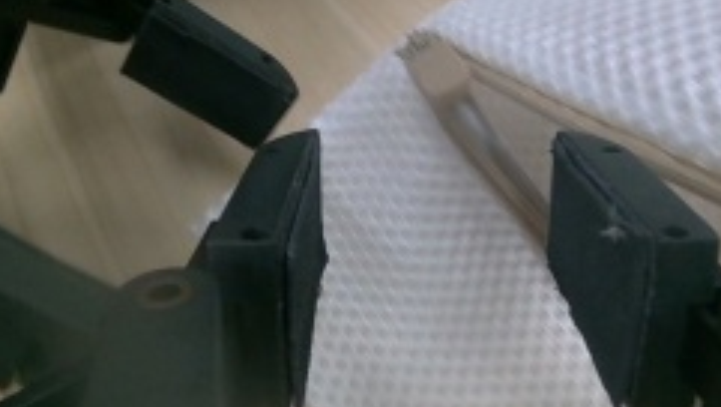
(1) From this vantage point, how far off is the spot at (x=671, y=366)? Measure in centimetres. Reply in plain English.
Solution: The estimated depth of the spot at (x=671, y=366) from the camera is 7.3 centimeters.
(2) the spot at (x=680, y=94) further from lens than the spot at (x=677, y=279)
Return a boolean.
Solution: True
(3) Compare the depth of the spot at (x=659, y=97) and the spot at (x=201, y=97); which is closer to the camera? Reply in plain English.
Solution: Of the spot at (x=659, y=97) and the spot at (x=201, y=97), the shallower in depth is the spot at (x=659, y=97).
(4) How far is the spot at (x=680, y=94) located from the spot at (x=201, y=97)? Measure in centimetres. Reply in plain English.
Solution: Going straight from the spot at (x=680, y=94) to the spot at (x=201, y=97) covers 11.0 centimeters.
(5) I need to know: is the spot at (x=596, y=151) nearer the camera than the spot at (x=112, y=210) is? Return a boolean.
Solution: True
